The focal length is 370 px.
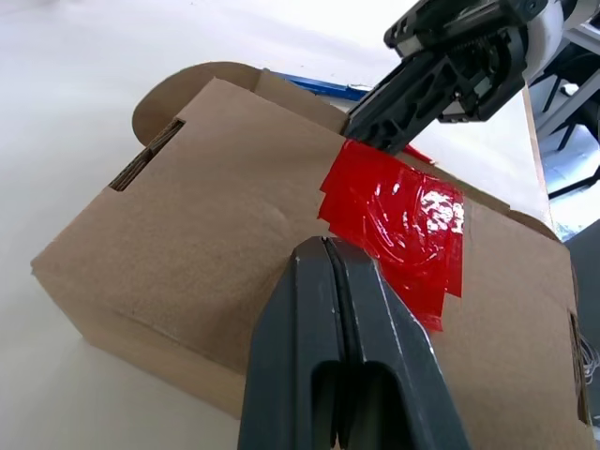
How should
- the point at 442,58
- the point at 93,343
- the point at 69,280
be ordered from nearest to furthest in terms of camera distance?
the point at 69,280 < the point at 93,343 < the point at 442,58

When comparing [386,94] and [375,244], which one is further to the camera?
[386,94]

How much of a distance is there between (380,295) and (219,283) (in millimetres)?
43

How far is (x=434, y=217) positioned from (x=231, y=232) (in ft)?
0.23

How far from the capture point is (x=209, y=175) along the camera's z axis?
11.0cm

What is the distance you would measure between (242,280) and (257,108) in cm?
7.0

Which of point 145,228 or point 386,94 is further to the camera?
point 386,94

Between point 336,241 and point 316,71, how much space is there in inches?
9.61

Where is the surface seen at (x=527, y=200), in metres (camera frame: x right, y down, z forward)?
(0.170, -0.020, 0.274)

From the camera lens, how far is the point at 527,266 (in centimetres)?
12.7

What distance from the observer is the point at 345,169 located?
0.415 feet

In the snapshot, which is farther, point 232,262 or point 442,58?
point 442,58

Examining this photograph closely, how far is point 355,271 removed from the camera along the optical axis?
72 millimetres

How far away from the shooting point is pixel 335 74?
11.95 inches

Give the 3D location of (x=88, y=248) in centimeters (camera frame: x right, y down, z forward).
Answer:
(-4.9, 0.5, 8.6)

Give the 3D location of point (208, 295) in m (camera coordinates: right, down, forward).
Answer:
(-0.022, 0.017, 0.090)

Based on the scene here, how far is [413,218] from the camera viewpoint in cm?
12.1

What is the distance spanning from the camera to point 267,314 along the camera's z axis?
68 mm

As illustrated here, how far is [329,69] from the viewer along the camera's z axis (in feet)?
1.01

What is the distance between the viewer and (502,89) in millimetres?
164

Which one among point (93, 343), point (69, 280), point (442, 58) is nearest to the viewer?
point (69, 280)

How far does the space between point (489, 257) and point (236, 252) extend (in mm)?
84

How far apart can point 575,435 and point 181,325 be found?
10.3cm
